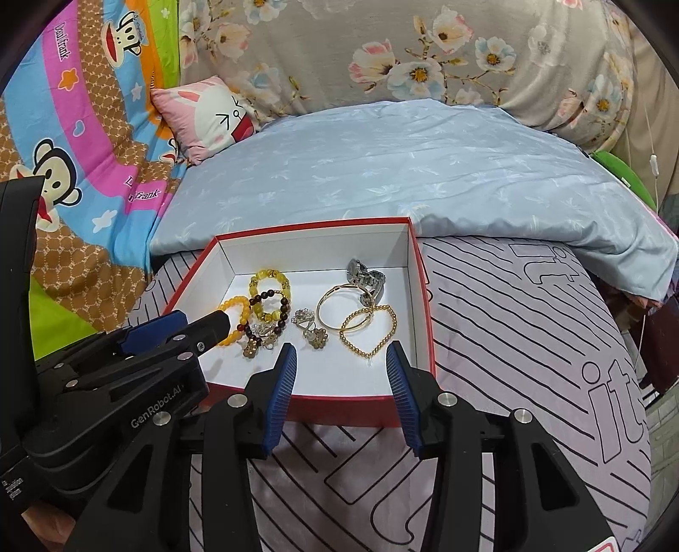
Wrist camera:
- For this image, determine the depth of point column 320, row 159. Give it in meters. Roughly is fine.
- Approximately 0.50 m.
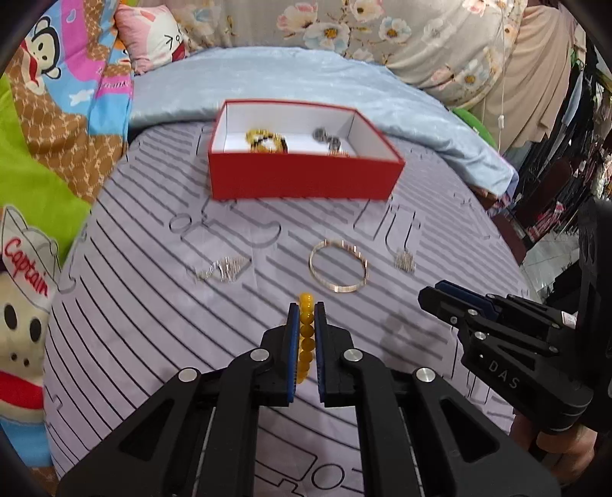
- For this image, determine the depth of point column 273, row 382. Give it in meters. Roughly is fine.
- Approximately 0.06 m.
